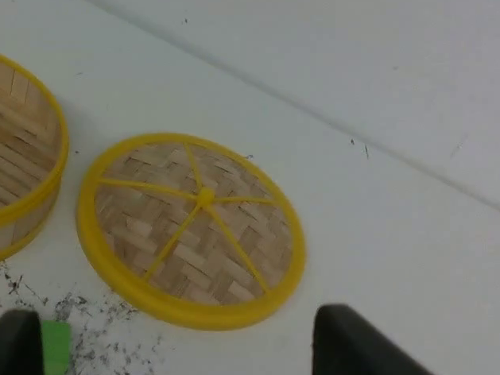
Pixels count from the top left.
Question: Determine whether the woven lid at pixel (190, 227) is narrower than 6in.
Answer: No.

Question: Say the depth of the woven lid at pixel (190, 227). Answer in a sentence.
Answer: From the lens, the woven lid at pixel (190, 227) is about 63.1cm away.

